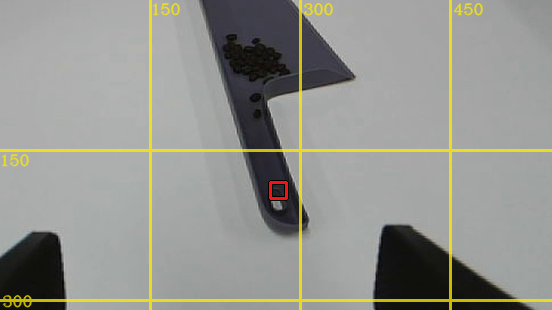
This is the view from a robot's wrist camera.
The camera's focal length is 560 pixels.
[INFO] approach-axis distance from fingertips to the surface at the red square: 0.263 m
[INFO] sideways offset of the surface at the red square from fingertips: Right 0.049 m
